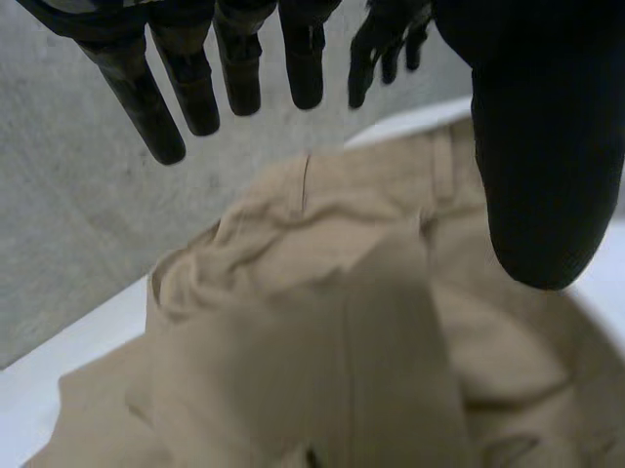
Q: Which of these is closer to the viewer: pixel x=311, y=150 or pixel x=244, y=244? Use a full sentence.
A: Between pixel x=311, y=150 and pixel x=244, y=244, the one more in the foreground is pixel x=244, y=244.
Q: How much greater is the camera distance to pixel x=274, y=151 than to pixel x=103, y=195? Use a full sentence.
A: The range offset of pixel x=274, y=151 beyond pixel x=103, y=195 is 6.5 in.
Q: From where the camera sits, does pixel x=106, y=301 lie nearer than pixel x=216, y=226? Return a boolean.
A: false
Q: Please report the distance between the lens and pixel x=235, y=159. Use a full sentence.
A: Looking through the camera, pixel x=235, y=159 is about 27.7 in away.
